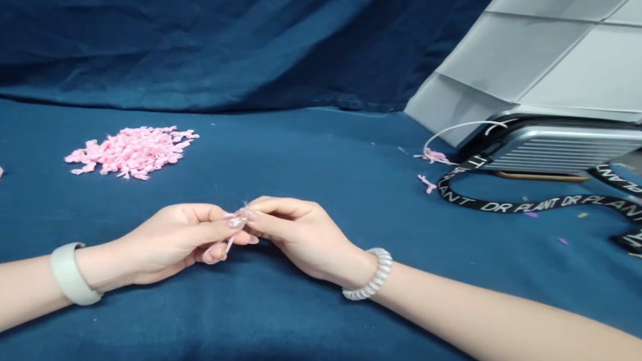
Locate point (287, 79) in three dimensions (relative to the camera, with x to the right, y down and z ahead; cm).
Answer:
(-7.1, -27.1, 58.4)

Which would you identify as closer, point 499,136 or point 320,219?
point 320,219

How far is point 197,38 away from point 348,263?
0.56m

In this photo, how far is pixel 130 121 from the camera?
1.448 ft

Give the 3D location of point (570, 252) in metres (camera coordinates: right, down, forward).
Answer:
(0.283, 0.119, 0.427)

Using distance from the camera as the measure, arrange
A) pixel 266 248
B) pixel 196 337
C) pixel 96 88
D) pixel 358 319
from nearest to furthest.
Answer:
pixel 196 337, pixel 358 319, pixel 266 248, pixel 96 88

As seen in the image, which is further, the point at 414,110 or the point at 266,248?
the point at 414,110

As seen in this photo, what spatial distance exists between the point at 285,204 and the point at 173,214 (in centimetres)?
9.9

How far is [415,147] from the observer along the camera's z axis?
626 millimetres

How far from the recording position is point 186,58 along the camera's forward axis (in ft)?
1.62

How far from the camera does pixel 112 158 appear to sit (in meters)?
0.31

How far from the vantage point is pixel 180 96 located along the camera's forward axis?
0.52 m

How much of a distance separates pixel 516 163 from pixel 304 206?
429mm

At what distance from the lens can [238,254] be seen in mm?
255

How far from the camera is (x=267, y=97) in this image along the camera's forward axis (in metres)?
0.60

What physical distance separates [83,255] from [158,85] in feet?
1.68

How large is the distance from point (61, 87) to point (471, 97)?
79.9cm

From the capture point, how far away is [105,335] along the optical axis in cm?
15.5

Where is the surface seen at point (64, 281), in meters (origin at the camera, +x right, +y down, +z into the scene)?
(-0.171, 0.092, 0.138)

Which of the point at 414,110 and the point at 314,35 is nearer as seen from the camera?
the point at 314,35

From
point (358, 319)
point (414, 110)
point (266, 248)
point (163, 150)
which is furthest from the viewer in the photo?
point (414, 110)

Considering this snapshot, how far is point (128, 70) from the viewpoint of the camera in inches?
18.90

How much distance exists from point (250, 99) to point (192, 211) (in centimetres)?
43.8
